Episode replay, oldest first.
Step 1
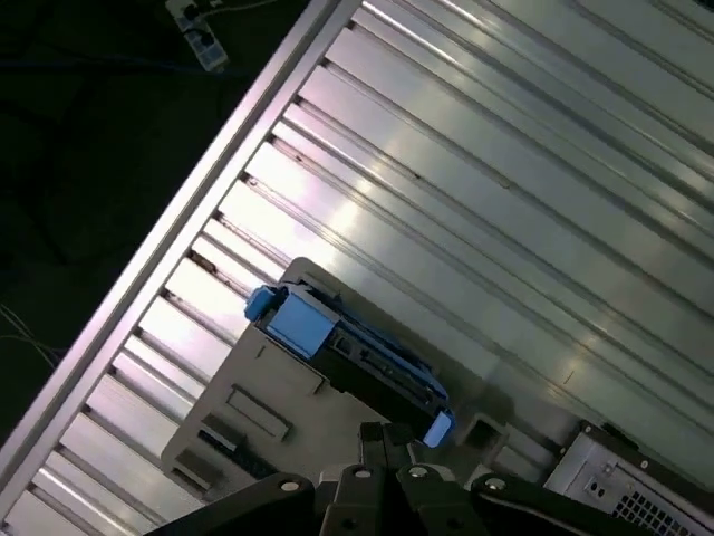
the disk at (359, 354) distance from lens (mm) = 215
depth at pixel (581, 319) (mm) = 368
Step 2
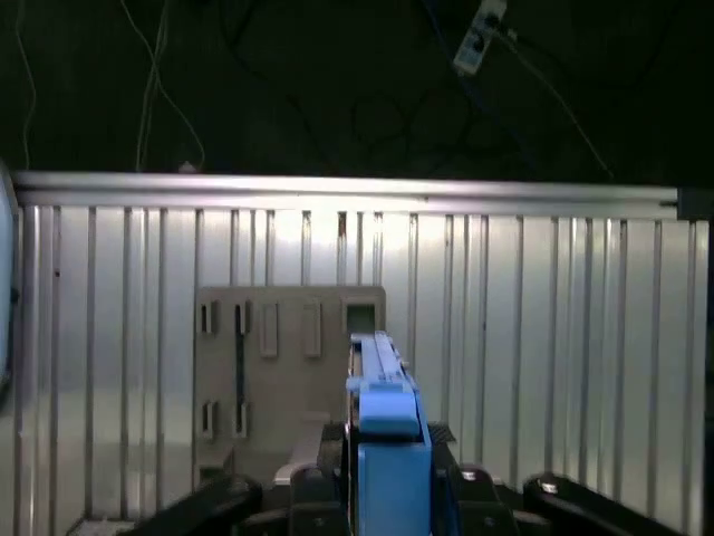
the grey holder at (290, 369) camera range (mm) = 486
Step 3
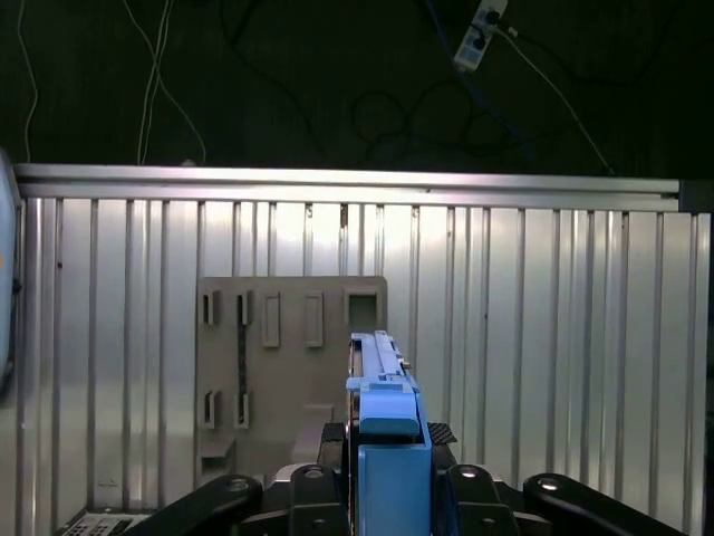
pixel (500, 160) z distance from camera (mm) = 1342
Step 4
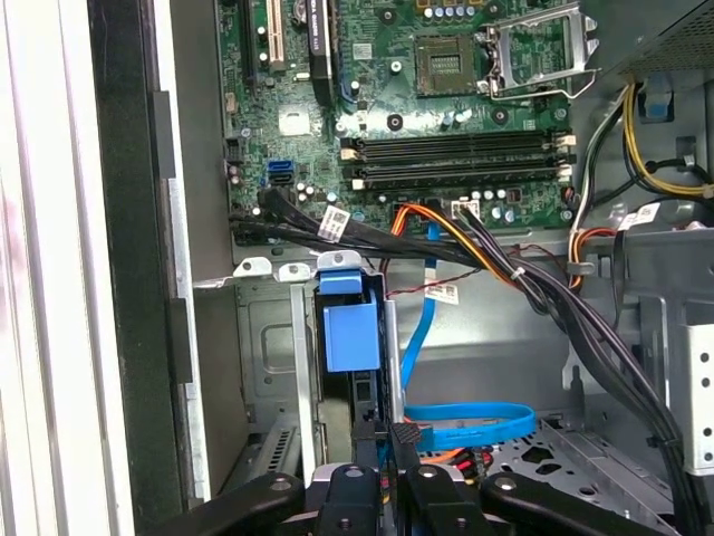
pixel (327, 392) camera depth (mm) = 181
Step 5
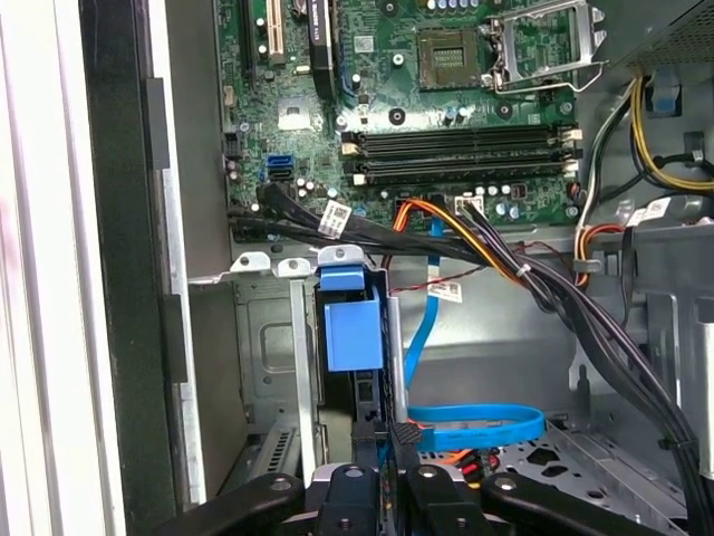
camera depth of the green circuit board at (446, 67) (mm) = 304
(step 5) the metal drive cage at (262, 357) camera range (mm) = 323
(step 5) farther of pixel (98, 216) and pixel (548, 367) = pixel (548, 367)
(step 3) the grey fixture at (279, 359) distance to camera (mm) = 487
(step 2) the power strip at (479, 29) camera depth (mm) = 1326
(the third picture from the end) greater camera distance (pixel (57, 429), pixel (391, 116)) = pixel (391, 116)
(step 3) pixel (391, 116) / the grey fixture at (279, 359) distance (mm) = 1035
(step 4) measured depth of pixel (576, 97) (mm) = 316
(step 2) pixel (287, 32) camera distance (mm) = 1323
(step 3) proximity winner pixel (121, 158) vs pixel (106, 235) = pixel (106, 235)
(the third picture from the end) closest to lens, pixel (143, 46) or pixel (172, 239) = pixel (172, 239)
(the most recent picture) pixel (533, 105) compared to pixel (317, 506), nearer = pixel (317, 506)
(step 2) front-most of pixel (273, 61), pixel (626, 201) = pixel (626, 201)
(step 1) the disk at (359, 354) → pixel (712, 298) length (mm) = 330
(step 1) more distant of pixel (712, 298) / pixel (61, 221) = pixel (61, 221)
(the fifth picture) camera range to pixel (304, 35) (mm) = 300
